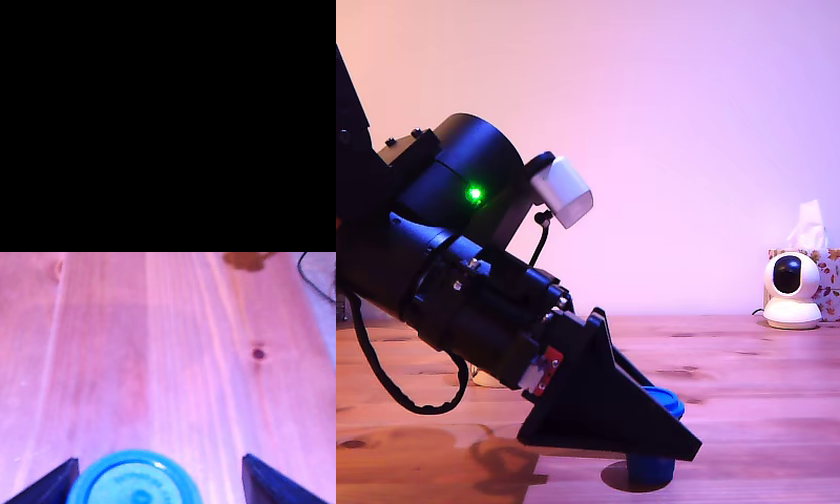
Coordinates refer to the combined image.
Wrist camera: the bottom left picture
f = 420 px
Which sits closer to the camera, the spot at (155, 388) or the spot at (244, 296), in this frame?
the spot at (155, 388)
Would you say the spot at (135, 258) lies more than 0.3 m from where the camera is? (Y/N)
N
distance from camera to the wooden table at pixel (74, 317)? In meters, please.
~0.206 m
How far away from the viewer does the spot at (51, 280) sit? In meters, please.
~0.222 m
